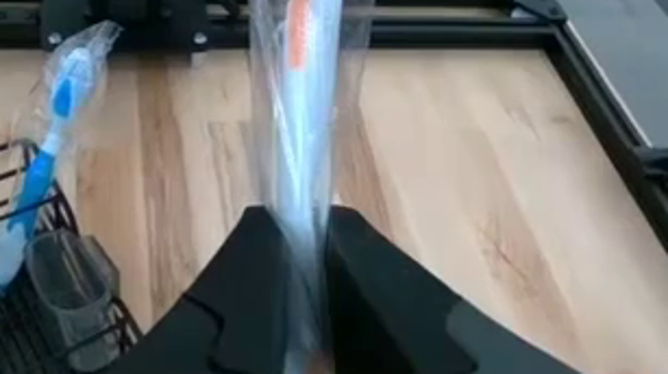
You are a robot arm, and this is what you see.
nearer to lens (the spot at column 512, row 270 / the spot at column 290, row 207): The spot at column 290, row 207
nearer to lens (the spot at column 379, row 248 / the spot at column 42, row 31): The spot at column 379, row 248
nearer to lens (the spot at column 547, row 359 / the spot at column 658, row 79): The spot at column 547, row 359
measured depth of the spot at column 455, row 144: 548 mm
